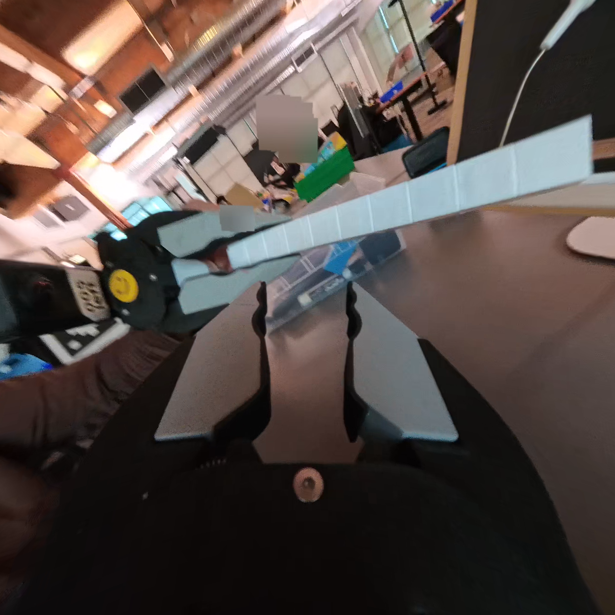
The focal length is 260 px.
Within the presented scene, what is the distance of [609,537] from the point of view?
10.7 cm

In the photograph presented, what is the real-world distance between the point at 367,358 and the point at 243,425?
4.2cm

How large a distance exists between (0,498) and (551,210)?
55.3 centimetres

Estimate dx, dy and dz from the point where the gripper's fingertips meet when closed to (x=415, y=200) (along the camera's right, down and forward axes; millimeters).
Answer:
(50, -35, -35)

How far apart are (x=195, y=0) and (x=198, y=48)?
894mm

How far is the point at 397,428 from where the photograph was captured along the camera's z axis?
0.209ft

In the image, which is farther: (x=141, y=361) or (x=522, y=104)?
(x=141, y=361)

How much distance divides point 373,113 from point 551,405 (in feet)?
14.287

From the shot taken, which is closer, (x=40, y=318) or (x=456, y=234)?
(x=40, y=318)

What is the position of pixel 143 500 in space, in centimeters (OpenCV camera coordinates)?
(-3.2, 3.8, 5.1)

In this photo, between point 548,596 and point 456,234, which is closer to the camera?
point 548,596

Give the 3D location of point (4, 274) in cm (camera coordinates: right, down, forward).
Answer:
(-15.6, -1.7, 13.2)

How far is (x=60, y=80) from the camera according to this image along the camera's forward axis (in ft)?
9.493

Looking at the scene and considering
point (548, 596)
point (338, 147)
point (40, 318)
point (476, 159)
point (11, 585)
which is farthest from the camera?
point (338, 147)

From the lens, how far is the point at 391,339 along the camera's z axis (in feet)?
0.305

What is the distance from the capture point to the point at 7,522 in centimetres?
27.3

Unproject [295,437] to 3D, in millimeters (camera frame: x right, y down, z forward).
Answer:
(-12, 123, 243)

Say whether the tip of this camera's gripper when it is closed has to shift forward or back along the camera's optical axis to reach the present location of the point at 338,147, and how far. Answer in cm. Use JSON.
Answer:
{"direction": "forward", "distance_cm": 96.4}

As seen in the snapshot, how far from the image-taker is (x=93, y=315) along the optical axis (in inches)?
7.44

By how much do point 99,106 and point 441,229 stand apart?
5274 mm

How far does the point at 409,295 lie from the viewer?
0.295 meters

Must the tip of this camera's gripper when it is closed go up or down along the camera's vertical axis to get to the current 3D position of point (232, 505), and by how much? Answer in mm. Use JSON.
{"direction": "down", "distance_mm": 50}

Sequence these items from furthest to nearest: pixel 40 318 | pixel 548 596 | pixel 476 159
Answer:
pixel 40 318
pixel 476 159
pixel 548 596

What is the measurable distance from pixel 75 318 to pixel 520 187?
25.0cm

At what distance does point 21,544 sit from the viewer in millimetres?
271

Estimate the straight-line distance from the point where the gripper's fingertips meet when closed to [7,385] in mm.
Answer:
455

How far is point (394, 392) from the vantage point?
7.3 cm
